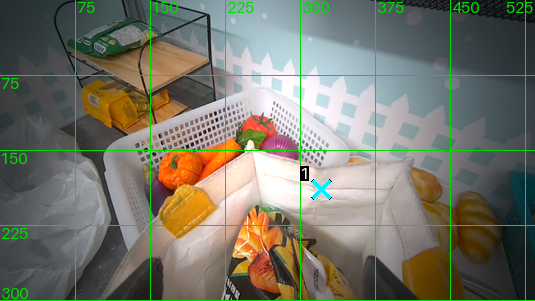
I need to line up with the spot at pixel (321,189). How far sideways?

5.7 cm to the right.

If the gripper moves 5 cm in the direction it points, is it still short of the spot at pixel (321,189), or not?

Yes.

